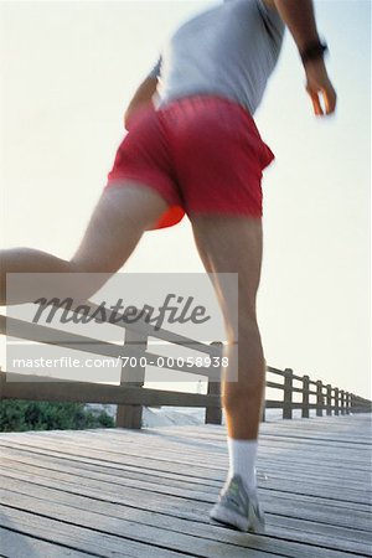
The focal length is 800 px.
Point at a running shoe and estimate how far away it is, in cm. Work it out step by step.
Pixel: (238, 507)
Opposite edges: (222, 489), (262, 532)
Apparent size = sqrt((262 - 222)**2 + (532 - 489)**2) = 59 px
Physical size ~ 14.3 cm
Depth = focal length * physical size / apparent size = 800 * 14.3 / 59 = 193.9 cm
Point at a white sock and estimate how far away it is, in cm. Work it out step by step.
Pixel: (242, 460)
Opposite edges: (238, 440), (249, 490)
Apparent size = sqrt((249 - 238)**2 + (490 - 440)**2) = 51 px
Physical size ~ 12.6 cm
Depth = focal length * physical size / apparent size = 800 * 12.6 / 51 = 197.6 cm
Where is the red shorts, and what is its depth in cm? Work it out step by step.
Pixel: (195, 158)
Opposite edges: (119, 146), (267, 165)
Apparent size = sqrt((267 - 119)**2 + (165 - 146)**2) = 149 px
Physical size ~ 36.3 cm
Depth = focal length * physical size / apparent size = 800 * 36.3 / 149 = 194.9 cm
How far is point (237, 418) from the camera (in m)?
1.967
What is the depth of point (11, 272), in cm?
178.3
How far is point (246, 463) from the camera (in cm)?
196.4
